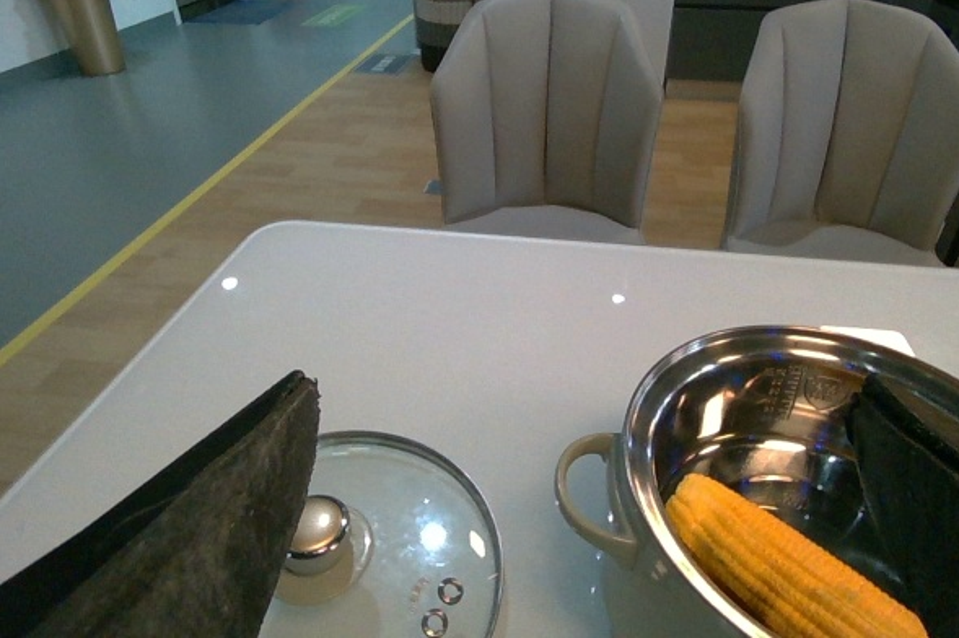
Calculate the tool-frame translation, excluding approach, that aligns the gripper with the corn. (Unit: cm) right: 12.4, down: 22.5
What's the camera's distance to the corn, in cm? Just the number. 31.2
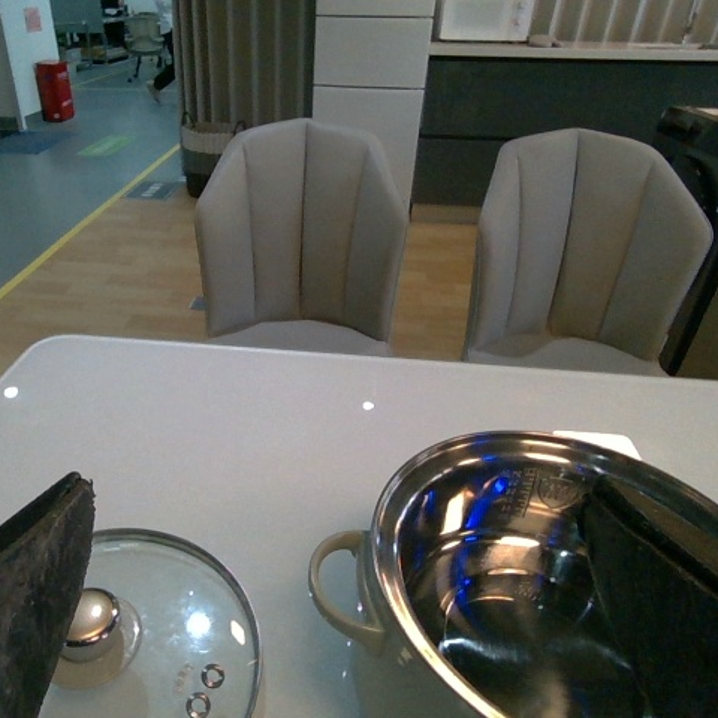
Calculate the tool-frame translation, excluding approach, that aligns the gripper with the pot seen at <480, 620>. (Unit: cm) right: 13.6, down: 29.6
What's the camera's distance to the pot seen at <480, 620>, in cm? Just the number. 42.2
